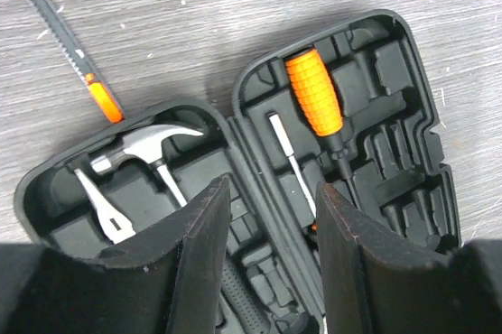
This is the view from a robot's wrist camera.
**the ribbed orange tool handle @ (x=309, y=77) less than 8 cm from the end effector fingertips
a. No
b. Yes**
a

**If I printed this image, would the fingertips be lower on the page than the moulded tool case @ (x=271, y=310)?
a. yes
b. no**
b

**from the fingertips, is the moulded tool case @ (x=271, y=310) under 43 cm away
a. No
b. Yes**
b

